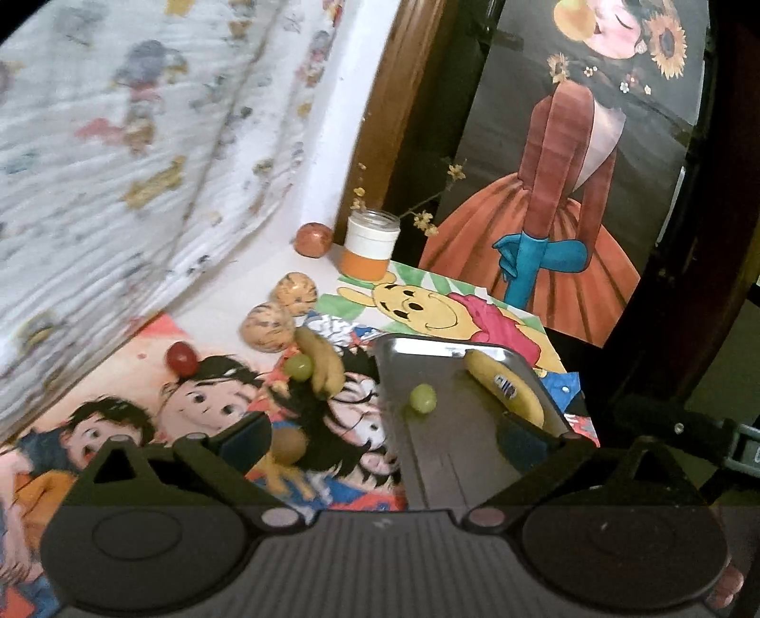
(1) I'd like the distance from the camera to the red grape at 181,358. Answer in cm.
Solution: 27.1 centimetres.
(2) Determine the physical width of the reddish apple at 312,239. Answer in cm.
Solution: 6.5 centimetres.
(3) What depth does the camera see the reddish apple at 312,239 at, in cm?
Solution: 57.7 centimetres.
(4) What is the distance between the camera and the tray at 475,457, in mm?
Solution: 298 millimetres.
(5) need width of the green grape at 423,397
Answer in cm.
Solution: 2.8 centimetres.
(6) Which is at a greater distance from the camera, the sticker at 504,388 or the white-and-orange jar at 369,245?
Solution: The white-and-orange jar.
